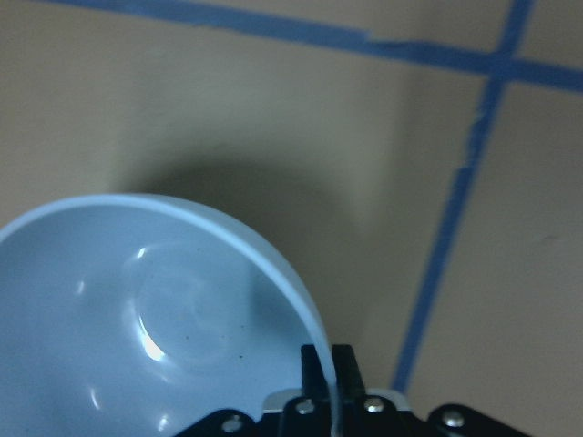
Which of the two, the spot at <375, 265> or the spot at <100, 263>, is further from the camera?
spot at <375, 265>
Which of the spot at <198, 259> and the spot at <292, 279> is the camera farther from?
spot at <198, 259>
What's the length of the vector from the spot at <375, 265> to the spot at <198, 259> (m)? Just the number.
0.086
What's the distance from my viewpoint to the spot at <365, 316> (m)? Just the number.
0.216
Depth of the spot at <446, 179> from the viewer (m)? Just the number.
0.197
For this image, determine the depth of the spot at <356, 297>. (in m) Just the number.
0.214
